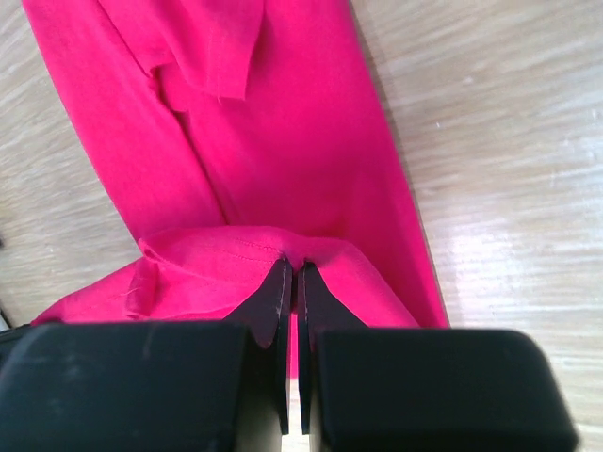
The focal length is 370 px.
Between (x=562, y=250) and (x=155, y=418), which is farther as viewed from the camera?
(x=562, y=250)

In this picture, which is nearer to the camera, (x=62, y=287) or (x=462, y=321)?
(x=462, y=321)

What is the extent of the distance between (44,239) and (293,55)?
36.1 centimetres

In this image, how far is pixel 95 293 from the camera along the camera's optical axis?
24.0 centimetres

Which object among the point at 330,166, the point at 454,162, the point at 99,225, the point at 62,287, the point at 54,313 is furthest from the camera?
the point at 62,287

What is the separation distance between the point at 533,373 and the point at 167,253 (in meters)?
0.203

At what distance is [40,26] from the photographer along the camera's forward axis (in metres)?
0.252

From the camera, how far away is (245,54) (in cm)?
19.4

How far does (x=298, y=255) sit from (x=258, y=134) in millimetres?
97

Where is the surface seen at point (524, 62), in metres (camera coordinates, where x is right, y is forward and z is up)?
(0.096, 0.159, 0.071)

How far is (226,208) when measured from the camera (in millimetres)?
253

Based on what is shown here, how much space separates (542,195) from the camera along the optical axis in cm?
17.4

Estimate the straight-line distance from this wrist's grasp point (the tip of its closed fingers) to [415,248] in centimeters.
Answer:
8.8

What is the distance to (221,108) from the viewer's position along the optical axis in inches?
8.79

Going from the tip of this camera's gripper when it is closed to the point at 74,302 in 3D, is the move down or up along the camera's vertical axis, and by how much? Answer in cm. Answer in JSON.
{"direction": "down", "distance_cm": 3.3}

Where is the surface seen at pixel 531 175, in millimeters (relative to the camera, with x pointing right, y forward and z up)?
(108, 173, 24)

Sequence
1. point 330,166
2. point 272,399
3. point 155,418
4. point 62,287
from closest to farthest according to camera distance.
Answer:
1. point 155,418
2. point 272,399
3. point 330,166
4. point 62,287

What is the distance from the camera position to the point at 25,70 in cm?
31.0

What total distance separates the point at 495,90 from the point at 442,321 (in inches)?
5.06

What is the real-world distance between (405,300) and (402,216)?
0.169 feet

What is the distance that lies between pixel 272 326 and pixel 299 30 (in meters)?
0.162

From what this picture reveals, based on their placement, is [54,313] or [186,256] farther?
[54,313]

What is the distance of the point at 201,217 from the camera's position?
0.863 feet

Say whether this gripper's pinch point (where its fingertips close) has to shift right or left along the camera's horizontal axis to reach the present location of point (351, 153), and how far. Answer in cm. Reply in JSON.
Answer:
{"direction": "right", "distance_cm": 3.0}

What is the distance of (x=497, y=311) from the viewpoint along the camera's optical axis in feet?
0.671

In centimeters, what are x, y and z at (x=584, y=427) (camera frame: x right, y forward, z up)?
(15.9, 20.7, -11.4)

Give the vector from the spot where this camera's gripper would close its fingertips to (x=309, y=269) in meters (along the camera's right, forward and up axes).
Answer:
(0.005, -0.021, 0.003)
